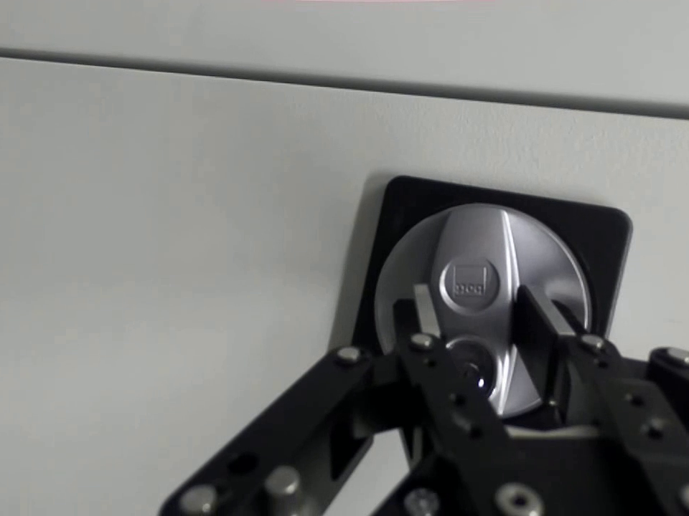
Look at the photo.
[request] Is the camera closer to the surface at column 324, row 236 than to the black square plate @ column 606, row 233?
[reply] no
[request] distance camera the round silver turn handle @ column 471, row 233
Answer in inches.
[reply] approx. 6.6 in
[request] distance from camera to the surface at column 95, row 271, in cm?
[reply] approx. 25.4 cm
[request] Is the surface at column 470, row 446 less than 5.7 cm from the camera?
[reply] no
